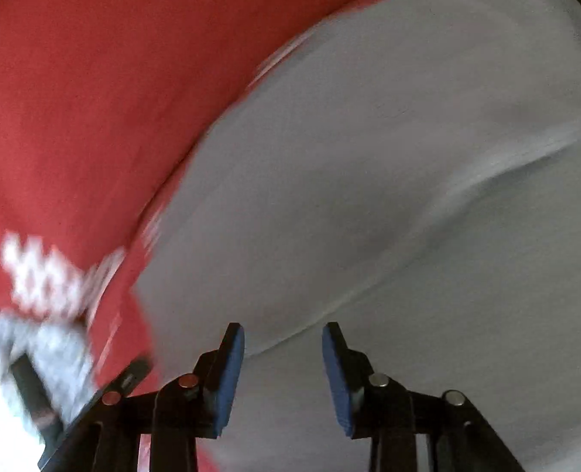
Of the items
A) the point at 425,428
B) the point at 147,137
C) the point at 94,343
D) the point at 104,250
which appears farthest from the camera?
the point at 94,343

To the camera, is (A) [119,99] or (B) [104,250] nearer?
(A) [119,99]

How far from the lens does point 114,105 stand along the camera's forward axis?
0.187m

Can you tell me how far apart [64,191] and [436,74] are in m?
0.388

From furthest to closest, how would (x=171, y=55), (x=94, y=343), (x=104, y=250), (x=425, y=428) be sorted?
(x=94, y=343) → (x=104, y=250) → (x=171, y=55) → (x=425, y=428)

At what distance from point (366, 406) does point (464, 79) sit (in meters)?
0.186

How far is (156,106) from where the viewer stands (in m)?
0.215

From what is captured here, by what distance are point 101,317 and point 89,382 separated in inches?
11.51

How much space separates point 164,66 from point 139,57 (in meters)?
0.027

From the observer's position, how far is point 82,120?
178 mm

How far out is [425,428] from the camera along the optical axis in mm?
58

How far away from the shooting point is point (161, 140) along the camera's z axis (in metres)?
0.258

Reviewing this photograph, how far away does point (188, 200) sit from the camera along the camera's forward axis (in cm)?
25.4

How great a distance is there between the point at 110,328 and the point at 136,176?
1.164 feet

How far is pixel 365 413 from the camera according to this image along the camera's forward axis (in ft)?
0.208

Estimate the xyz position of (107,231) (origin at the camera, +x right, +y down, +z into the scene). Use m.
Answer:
(-0.281, -0.014, 0.337)

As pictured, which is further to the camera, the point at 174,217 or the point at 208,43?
the point at 174,217

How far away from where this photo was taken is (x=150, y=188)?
0.318 metres

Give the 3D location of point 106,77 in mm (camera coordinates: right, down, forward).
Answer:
(-159, -146, 158)

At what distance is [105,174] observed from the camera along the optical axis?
9.85 inches

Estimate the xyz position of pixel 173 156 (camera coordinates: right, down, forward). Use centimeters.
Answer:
(-14.3, -10.1, 29.2)

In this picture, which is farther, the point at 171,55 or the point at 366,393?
the point at 171,55

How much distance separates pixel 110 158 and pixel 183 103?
10.4 centimetres
